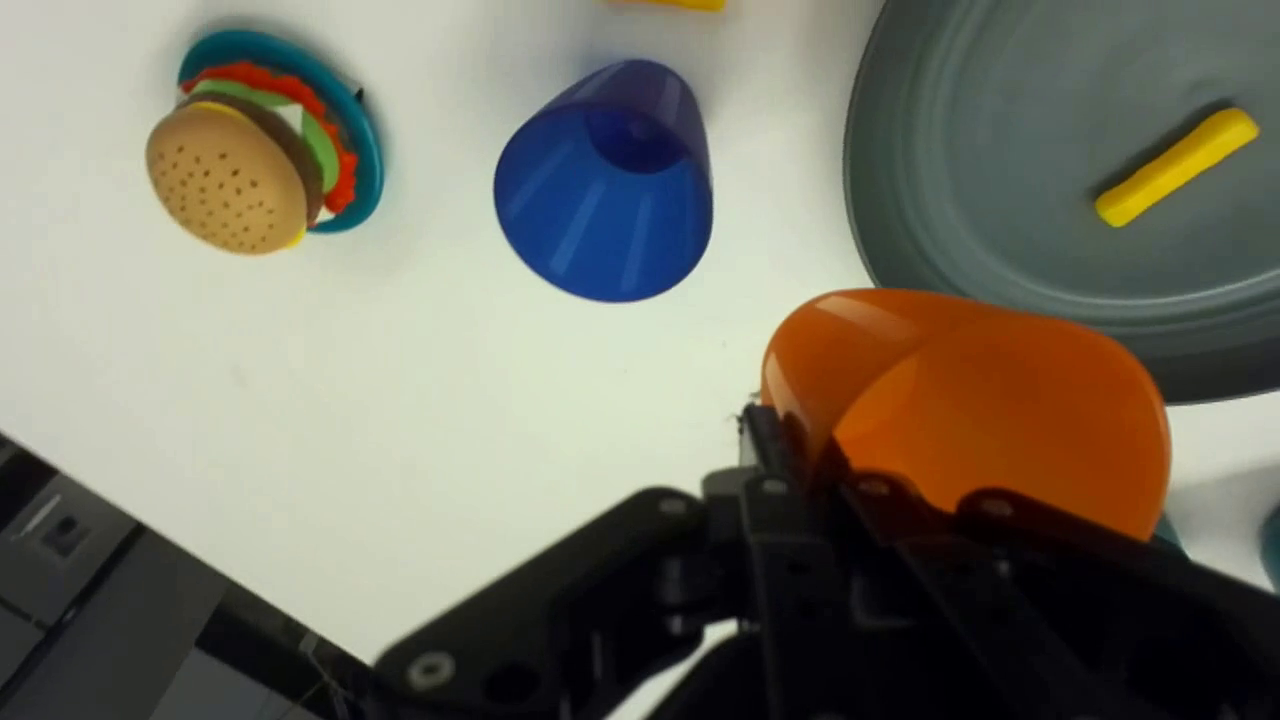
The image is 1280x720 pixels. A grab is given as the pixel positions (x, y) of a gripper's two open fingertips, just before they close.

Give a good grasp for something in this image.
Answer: [[507, 120], [725, 226]]

